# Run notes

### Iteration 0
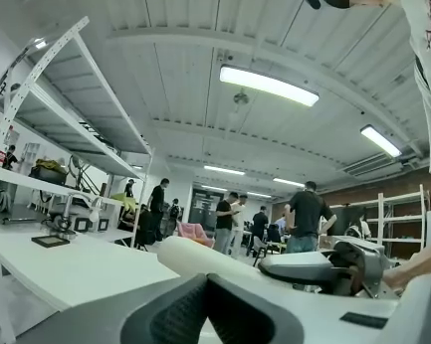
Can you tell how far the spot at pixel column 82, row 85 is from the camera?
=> approx. 89 cm
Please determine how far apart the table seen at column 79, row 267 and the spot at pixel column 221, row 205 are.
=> approx. 289 cm
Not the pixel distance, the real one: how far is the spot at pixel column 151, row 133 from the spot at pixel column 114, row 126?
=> approx. 187 cm
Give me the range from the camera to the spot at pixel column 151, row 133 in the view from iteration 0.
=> approx. 330 cm

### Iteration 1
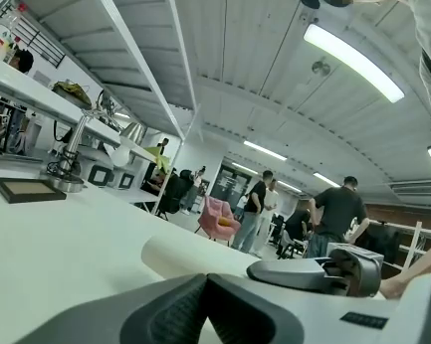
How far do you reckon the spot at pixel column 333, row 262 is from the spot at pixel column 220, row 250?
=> approx. 33 cm
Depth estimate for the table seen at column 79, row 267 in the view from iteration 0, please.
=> approx. 31 cm

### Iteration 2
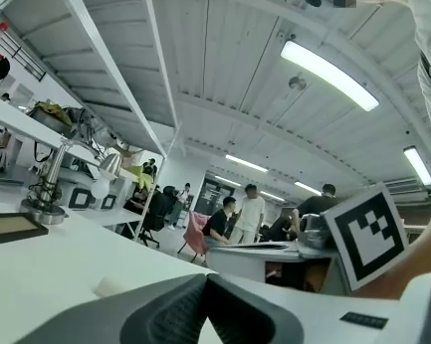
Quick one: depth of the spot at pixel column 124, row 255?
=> approx. 32 cm
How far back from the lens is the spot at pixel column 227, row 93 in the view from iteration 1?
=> approx. 255 cm
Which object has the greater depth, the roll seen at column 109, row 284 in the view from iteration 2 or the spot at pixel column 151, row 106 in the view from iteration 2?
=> the spot at pixel column 151, row 106 in the view from iteration 2
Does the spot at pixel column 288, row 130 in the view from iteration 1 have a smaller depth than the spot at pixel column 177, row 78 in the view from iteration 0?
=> no
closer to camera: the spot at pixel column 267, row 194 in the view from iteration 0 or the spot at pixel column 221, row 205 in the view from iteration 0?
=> the spot at pixel column 221, row 205 in the view from iteration 0
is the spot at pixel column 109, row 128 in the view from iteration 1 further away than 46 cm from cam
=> yes
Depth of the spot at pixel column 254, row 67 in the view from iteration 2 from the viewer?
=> approx. 181 cm
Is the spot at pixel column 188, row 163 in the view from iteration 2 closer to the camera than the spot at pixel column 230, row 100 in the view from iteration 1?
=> no
